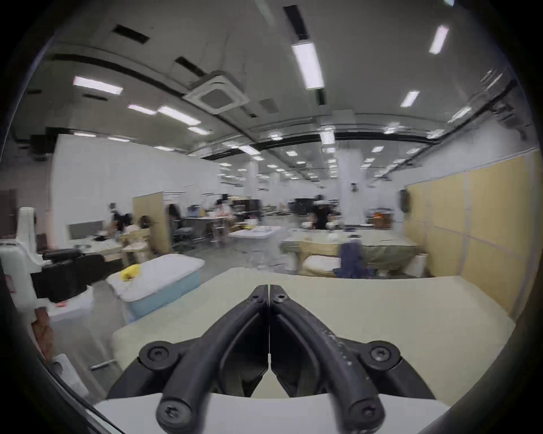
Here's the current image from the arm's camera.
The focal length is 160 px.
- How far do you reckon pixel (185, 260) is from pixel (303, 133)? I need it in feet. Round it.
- around 22 feet
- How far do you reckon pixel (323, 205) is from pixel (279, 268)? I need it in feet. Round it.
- around 5 feet
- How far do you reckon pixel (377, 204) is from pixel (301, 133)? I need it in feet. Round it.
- around 15 feet
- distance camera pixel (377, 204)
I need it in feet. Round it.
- around 20 feet
